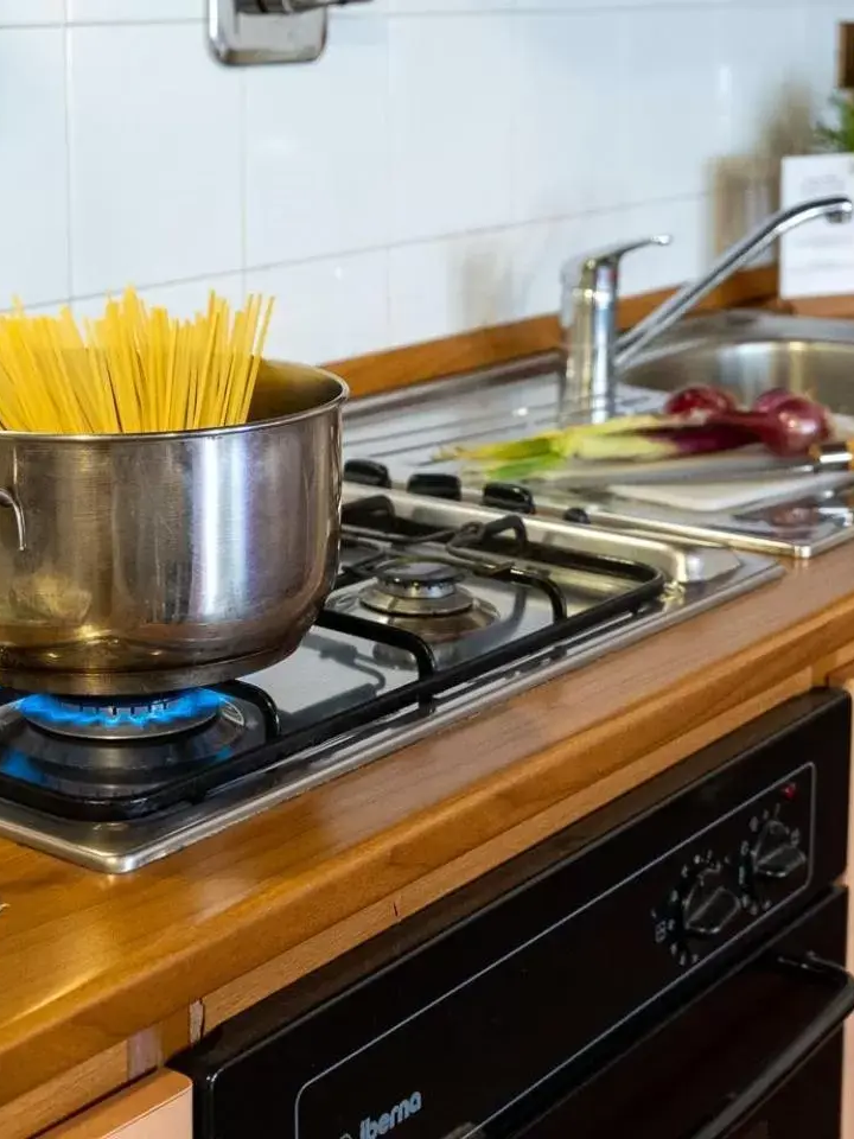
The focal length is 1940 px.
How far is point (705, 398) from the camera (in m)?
1.651
